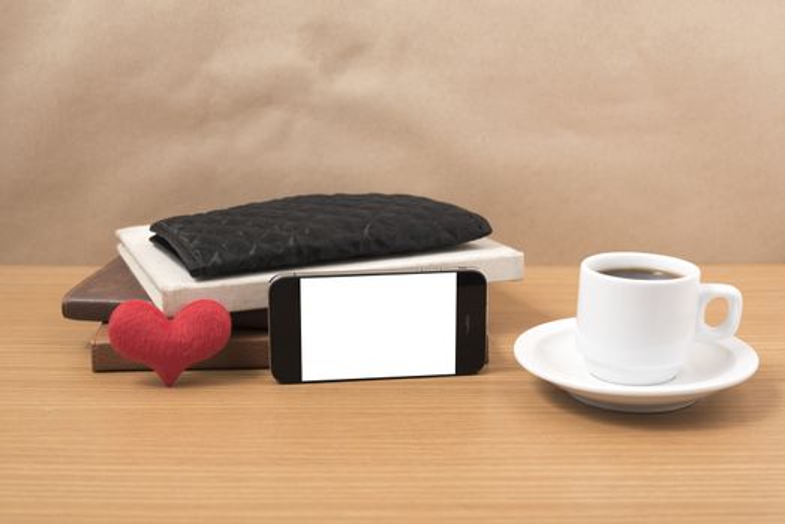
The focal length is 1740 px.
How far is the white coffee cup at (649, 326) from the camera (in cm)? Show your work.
Edge pixels: (575, 318), (741, 318)
True size parallel to the image plane ~ 8.2 cm
Size in the image = 741 - 575 = 166 px
Distance = focal length * true size / size in the image = 1740 * 8.2 / 166 = 86.0 cm
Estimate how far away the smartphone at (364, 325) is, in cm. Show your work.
Edge pixels: (269, 329), (487, 321)
True size parallel to the image plane ~ 11.4 cm
Size in the image = sqrt((487 - 269)**2 + (329 - 321)**2) = 218 px
Distance = focal length * true size / size in the image = 1740 * 11.4 / 218 = 91.0 cm
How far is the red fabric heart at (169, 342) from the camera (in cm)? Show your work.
Edge pixels: (107, 337), (230, 337)
True size parallel to the image plane ~ 6.3 cm
Size in the image = 230 - 107 = 123 px
Distance = focal length * true size / size in the image = 1740 * 6.3 / 123 = 89.1 cm
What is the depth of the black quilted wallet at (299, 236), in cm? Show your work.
Edge pixels: (159, 249), (469, 210)
True size parallel to the image plane ~ 17.2 cm
Size in the image = sqrt((469 - 159)**2 + (249 - 210)**2) = 312 px
Distance = focal length * true size / size in the image = 1740 * 17.2 / 312 = 95.9 cm
